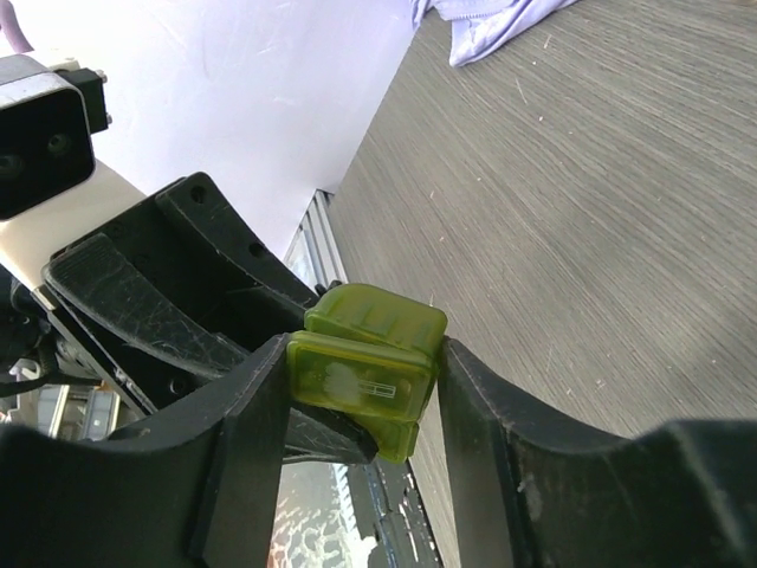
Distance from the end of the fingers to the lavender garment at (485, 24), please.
About 0.389 meters.
